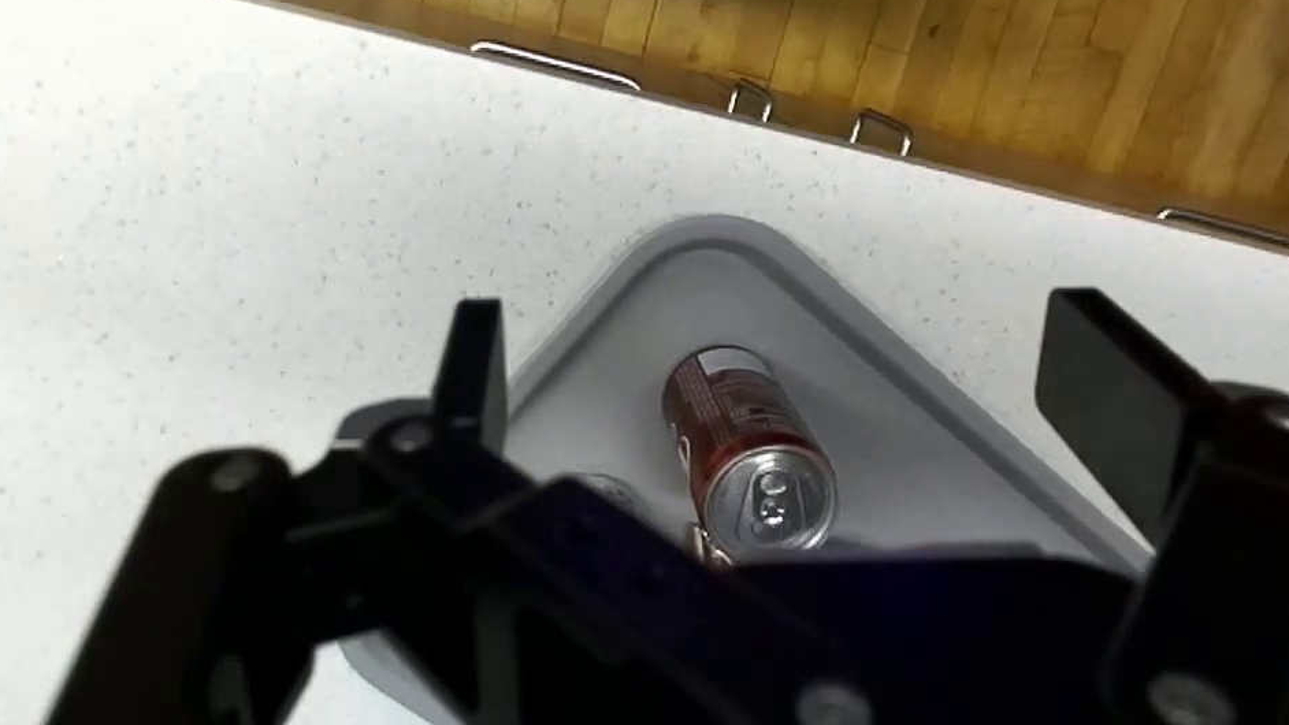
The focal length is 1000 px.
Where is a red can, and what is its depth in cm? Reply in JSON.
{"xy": [756, 463], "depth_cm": 38.8}
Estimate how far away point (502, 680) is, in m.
0.095
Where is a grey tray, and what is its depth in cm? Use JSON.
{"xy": [713, 285], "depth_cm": 47.8}
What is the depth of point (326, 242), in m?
0.461
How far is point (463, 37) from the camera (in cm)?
106.7
